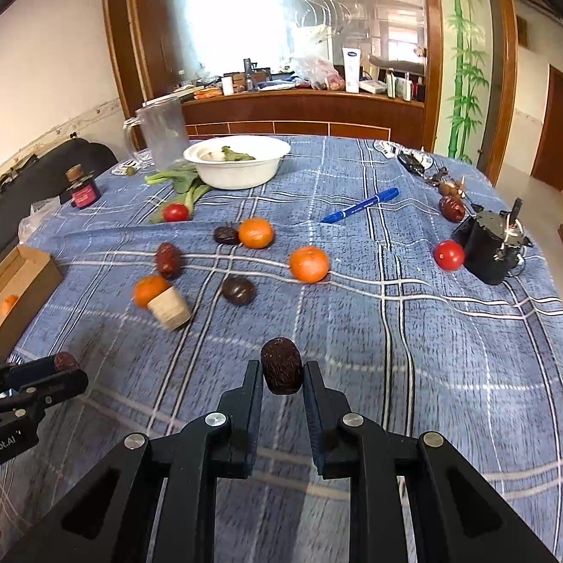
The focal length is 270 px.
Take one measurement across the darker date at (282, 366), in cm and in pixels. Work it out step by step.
True size ≈ 2.8 cm
Edge pixels: (276, 337), (288, 395)
Apparent size = sqrt((288 - 276)^2 + (395 - 337)^2) = 59 px
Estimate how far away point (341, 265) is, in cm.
23.4
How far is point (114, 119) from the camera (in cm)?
113.8
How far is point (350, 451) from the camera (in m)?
0.066
